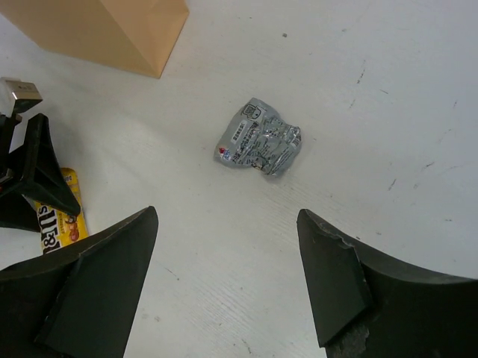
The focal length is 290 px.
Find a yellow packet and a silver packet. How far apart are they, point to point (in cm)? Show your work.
Yellow packet: pixel (62, 229), depth: about 34.4 cm
Silver packet: pixel (258, 141), depth: about 33.1 cm
Offset in the image plane: about 25.3 cm
Depth offset = 34.4 - 33.1 = 1.3 cm
Straight-line distance = sqrt(offset in the image plane^2 + depth offset^2) = sqrt(25.3^2 + 1.3^2) = 25.3 cm
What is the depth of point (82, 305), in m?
0.079
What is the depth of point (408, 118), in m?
0.323
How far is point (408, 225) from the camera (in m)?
0.298
